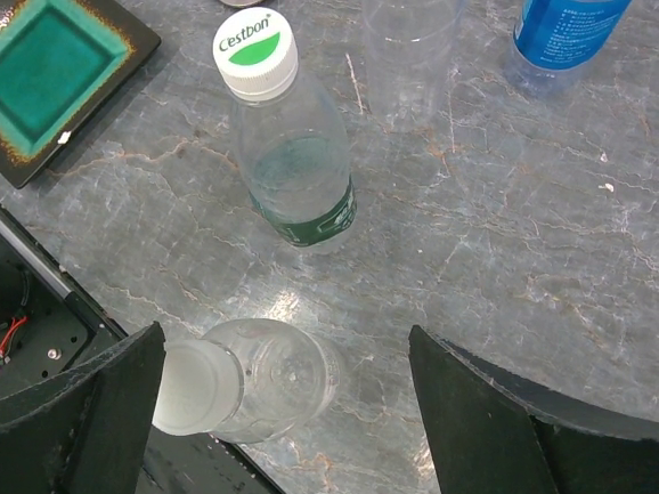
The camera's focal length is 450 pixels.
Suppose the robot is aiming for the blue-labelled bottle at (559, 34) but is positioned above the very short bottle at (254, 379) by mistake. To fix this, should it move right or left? right
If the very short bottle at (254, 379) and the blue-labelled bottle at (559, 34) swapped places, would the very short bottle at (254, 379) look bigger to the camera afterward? no
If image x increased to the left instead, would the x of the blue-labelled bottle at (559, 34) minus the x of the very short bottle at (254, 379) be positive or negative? negative
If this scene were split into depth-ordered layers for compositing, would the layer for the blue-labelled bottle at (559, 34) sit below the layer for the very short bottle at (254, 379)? yes
